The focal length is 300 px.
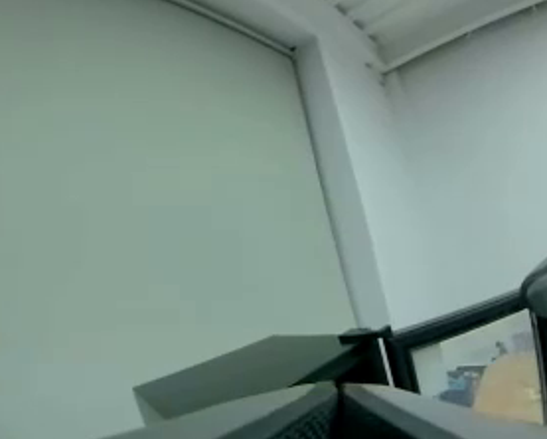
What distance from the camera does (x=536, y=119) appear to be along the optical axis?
1713 mm

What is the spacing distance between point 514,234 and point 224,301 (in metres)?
2.188

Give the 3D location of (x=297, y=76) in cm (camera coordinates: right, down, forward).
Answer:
(13.5, -98.3, 195.0)

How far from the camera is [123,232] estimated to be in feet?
3.155

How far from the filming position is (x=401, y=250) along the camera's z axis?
1835mm

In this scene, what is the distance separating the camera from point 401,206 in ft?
6.651

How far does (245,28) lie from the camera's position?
1676 mm

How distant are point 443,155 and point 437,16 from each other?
1.273 metres

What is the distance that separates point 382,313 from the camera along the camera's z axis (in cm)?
155.5

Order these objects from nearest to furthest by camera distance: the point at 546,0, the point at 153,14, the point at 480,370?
the point at 480,370
the point at 153,14
the point at 546,0

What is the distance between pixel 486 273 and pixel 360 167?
4.718ft

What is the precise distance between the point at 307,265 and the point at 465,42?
2419 mm

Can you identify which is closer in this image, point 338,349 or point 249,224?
point 338,349

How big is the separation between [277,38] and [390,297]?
1.803 meters

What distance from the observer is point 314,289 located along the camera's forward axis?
58.58 inches

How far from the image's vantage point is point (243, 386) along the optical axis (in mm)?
457

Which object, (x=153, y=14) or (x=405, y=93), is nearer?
(x=153, y=14)

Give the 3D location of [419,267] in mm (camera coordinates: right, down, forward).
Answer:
(1060, 354, 1979)

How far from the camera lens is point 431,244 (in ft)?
7.555

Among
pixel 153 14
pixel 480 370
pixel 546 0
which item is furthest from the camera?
pixel 546 0

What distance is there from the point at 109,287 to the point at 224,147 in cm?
76.5

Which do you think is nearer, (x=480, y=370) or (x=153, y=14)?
(x=480, y=370)

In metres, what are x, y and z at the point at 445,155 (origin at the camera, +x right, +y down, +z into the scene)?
(1.438, -0.574, 2.236)
